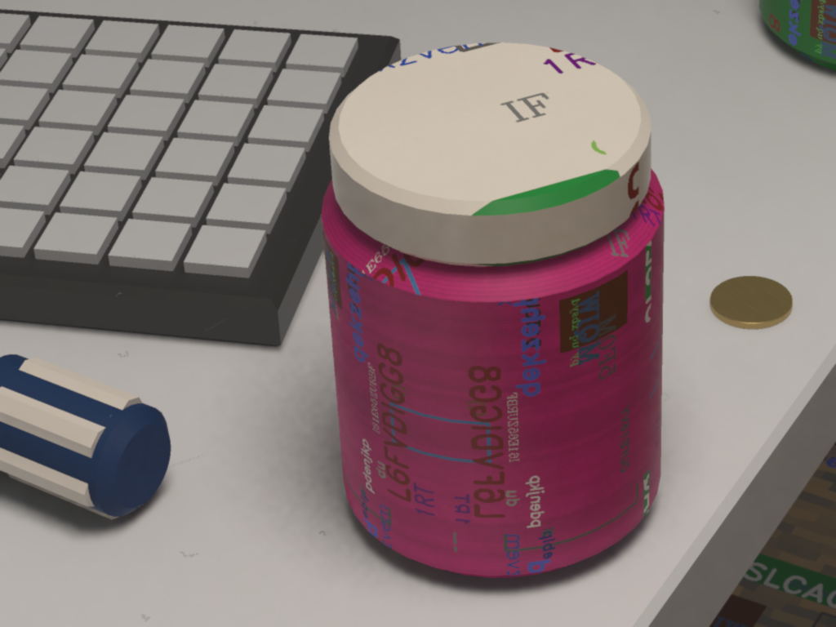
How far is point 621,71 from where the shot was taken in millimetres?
692

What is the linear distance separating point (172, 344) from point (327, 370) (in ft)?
0.131

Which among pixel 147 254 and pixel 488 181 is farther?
pixel 147 254

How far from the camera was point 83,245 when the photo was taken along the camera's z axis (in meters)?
0.603

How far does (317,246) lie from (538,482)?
136mm

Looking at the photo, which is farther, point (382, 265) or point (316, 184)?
point (316, 184)

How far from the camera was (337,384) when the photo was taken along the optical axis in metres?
0.520

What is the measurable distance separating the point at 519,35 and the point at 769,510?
7.75 inches

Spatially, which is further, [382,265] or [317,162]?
[317,162]

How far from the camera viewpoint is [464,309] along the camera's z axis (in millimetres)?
477

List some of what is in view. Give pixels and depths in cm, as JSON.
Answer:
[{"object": "jar", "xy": [496, 307], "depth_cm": 47.6}]

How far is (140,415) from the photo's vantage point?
53.5 cm

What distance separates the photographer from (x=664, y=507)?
540 millimetres

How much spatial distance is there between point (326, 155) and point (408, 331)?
6.28 inches

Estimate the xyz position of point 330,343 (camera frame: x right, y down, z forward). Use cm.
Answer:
(-2.1, 0.7, 59.5)

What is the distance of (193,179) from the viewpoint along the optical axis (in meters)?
0.628

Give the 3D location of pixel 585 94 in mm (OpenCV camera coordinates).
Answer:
(34, -44, 497)

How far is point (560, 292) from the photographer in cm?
47.7
